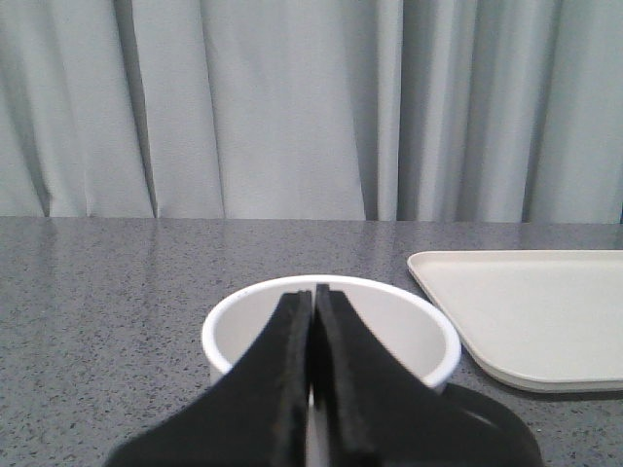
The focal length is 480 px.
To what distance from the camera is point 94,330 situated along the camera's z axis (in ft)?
1.14

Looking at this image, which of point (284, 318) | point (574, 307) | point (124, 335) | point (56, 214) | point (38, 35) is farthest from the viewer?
point (56, 214)

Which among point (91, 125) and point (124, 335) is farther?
point (91, 125)

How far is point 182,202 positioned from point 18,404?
0.38 metres

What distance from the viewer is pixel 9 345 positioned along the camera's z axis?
1.069 ft

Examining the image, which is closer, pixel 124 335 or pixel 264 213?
pixel 124 335

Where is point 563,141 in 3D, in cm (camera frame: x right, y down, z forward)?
(34.3, -9.6, 65.9)

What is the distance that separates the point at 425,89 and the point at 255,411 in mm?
618

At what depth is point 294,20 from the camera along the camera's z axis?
580 millimetres

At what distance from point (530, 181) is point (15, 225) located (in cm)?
68.6

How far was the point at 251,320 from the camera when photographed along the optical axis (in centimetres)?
21.0

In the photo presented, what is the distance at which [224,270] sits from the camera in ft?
1.52

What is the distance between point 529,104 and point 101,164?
55.4 centimetres

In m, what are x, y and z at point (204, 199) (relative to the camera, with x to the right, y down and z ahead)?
(-0.142, -0.016, 0.632)

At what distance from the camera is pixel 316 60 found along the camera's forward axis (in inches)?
23.29

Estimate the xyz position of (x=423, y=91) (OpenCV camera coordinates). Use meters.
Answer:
(0.148, -0.159, 0.634)

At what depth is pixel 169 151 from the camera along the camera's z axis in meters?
0.61

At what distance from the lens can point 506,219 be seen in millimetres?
665

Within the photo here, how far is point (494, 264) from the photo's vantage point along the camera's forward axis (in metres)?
0.48

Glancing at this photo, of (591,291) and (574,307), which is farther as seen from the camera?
(591,291)

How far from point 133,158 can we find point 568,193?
58.9 cm

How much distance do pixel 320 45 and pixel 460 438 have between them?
57.5cm

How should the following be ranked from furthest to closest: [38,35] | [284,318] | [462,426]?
[38,35] > [284,318] > [462,426]
